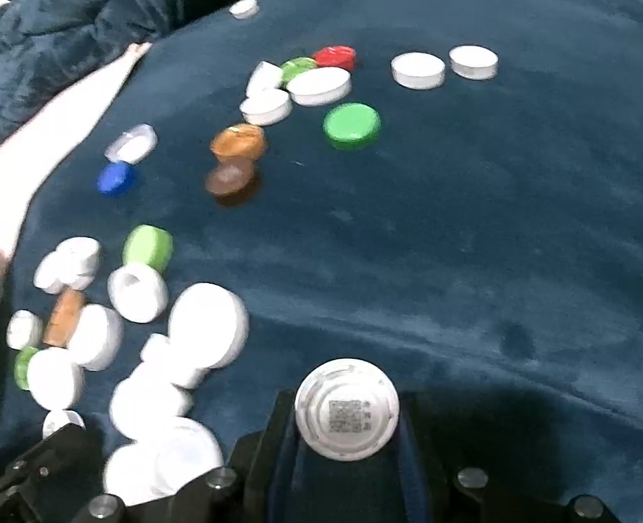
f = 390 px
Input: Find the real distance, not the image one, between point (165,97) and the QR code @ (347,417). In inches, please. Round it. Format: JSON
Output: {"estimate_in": 13}
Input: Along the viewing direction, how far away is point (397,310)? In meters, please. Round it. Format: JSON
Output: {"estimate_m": 0.16}
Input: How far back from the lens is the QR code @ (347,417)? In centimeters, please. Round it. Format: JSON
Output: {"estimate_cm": 11}
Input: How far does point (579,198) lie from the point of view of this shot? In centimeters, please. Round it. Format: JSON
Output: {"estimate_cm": 16}
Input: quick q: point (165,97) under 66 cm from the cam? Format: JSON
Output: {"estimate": true}
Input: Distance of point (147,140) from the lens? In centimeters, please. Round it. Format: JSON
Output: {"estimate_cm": 29}
